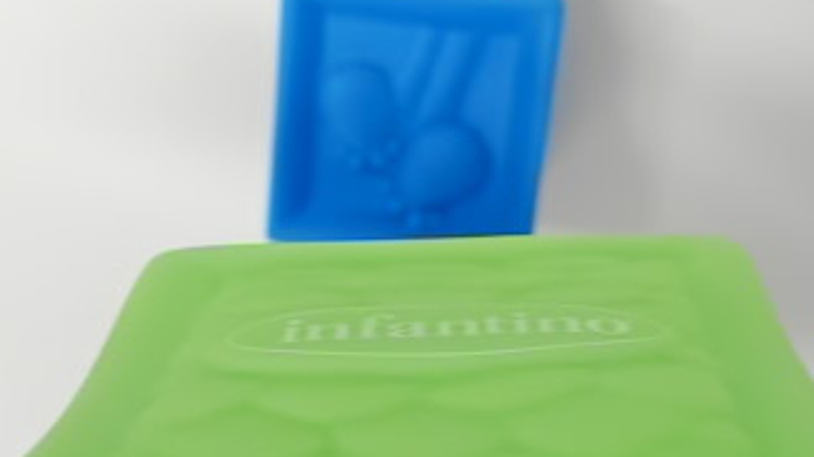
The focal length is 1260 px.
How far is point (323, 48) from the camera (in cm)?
24.3
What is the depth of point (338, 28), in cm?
24.2
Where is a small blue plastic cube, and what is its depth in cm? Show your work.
Pixel: (418, 61)
Edge pixels: (280, 92), (549, 109)
Size in pixels = √((549 − 280)² + (109 − 92)²) = 270 px
True size ≈ 5.2 cm
Depth = focal length × true size ÷ size in pixels = 1260 × 5.2 ÷ 270 = 24.3 cm
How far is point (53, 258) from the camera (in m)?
0.31
